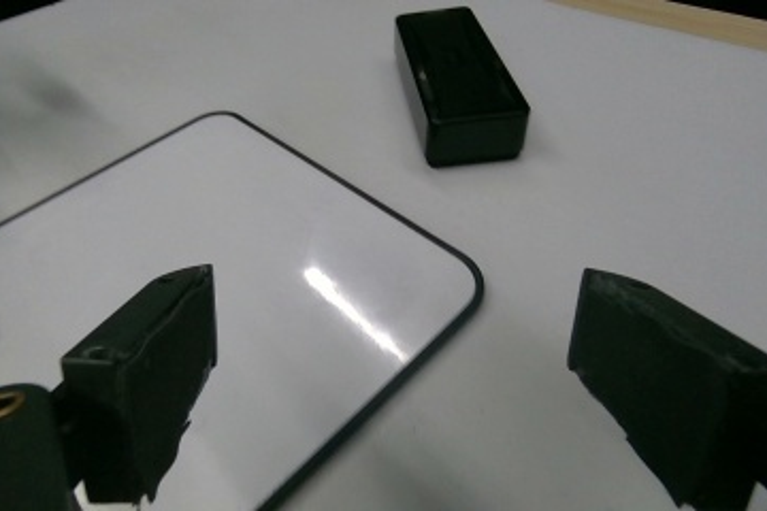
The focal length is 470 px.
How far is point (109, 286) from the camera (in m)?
0.20
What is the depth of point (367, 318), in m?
0.18
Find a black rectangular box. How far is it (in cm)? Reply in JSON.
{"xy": [461, 88], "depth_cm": 23.1}
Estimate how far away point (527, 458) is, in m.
0.14
